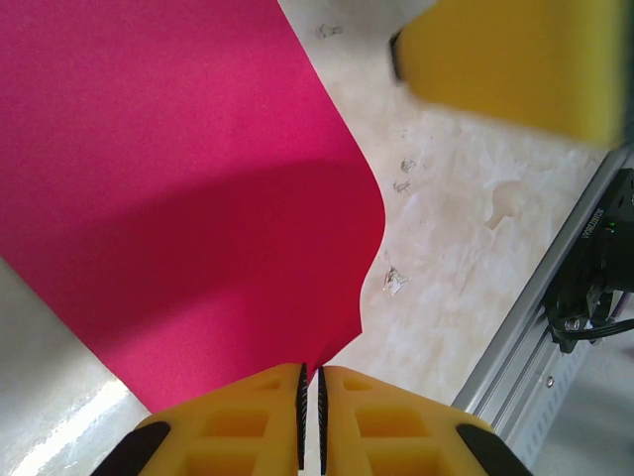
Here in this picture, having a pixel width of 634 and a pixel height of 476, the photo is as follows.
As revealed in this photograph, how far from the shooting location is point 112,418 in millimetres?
118

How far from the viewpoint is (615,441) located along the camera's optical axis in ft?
1.448

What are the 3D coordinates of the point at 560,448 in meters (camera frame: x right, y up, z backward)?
(0.237, -0.196, -0.365)

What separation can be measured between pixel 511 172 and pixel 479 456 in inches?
9.36

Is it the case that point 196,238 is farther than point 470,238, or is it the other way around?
point 470,238

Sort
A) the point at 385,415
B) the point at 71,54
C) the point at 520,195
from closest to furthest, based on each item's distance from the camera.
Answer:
the point at 385,415
the point at 71,54
the point at 520,195

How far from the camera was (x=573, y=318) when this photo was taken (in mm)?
319

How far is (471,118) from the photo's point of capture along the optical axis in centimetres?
21.8

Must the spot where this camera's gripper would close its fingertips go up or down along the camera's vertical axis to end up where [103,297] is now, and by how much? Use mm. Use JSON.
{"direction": "up", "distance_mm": 18}

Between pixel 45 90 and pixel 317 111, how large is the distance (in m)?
0.089

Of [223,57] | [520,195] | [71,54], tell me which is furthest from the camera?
[520,195]

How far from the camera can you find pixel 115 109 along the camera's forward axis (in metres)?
0.109

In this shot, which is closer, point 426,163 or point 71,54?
point 71,54

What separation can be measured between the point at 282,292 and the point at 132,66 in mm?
88

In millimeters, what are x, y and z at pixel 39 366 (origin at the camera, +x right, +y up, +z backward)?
(-74, -34, -105)

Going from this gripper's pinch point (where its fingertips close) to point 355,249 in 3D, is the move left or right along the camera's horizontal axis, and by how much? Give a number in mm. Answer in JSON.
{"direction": "right", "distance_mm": 19}

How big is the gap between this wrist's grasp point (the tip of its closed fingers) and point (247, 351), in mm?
53

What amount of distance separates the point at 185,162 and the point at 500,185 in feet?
0.665

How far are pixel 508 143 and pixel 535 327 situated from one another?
0.498ft

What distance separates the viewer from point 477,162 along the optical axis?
22.8cm

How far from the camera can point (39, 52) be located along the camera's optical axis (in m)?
0.098

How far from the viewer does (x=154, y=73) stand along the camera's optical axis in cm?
11.5

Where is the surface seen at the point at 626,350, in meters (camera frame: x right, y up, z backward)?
(0.380, -0.131, -0.464)

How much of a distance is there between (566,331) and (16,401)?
1.201 ft

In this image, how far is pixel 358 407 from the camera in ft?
0.228

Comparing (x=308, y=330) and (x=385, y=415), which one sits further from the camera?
(x=308, y=330)

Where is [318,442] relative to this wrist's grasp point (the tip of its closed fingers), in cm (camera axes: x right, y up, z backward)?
(0.3, -5.3, -7.5)
